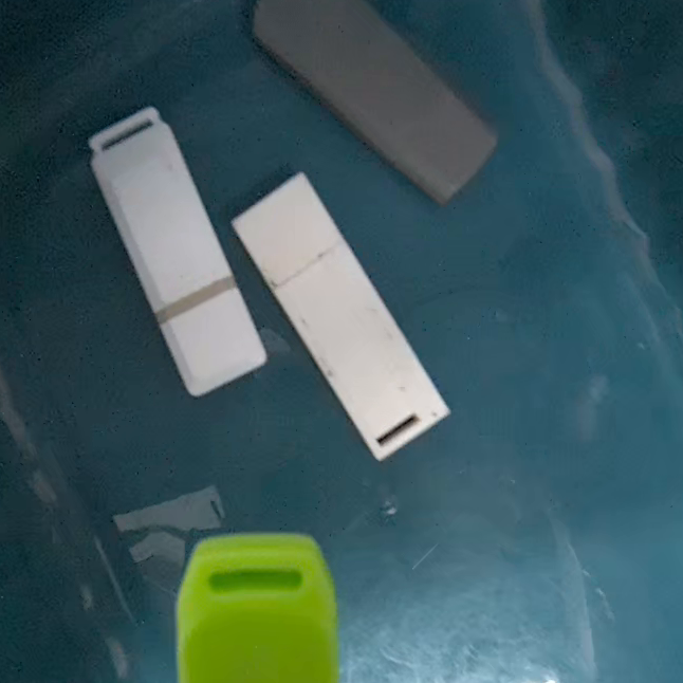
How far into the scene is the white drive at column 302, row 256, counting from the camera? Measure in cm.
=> 14.4 centimeters
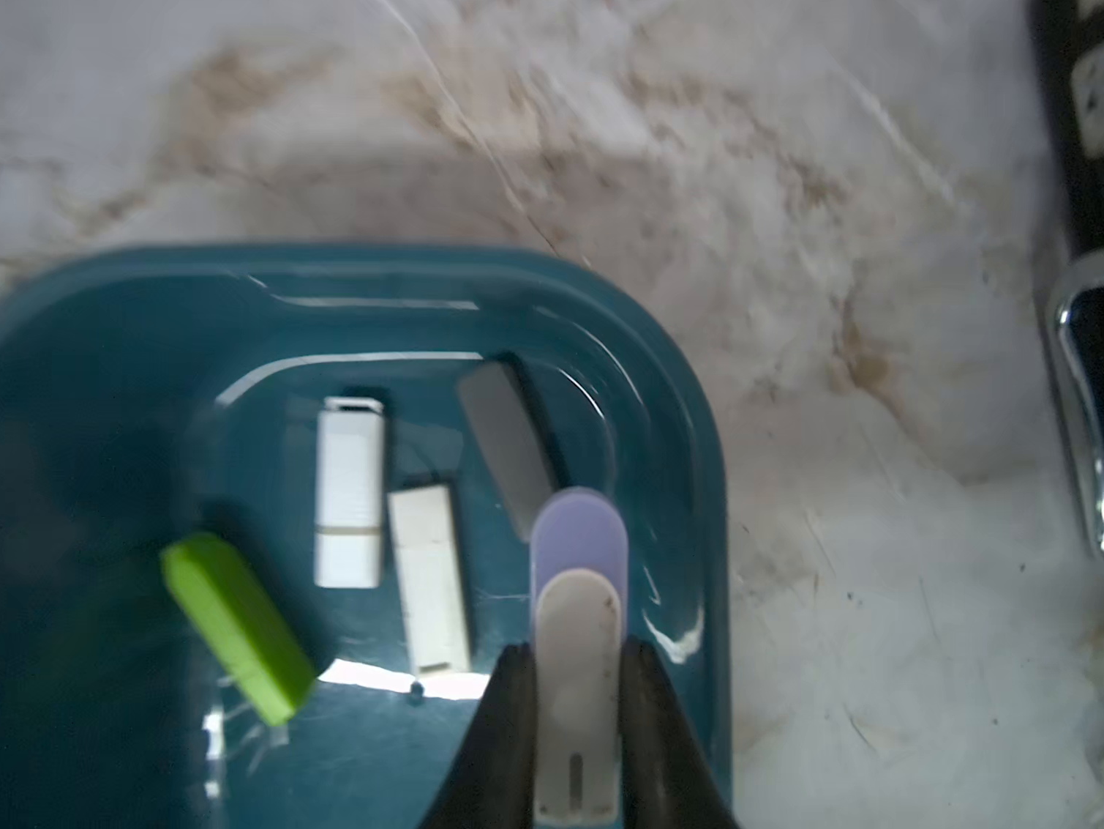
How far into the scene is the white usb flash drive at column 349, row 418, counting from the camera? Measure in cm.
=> 15.3 centimeters
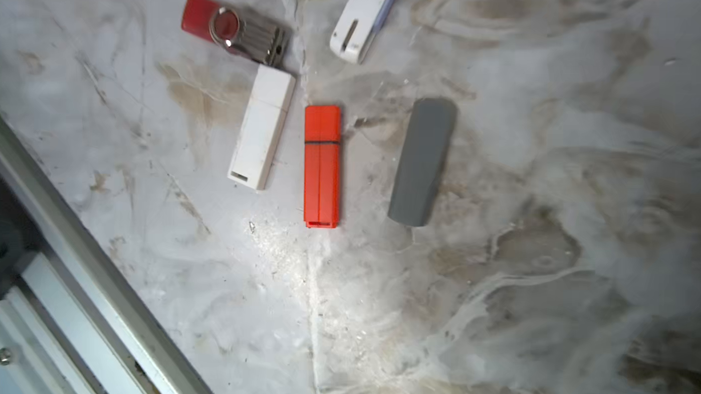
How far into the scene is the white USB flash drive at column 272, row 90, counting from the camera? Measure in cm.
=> 16.5 centimeters
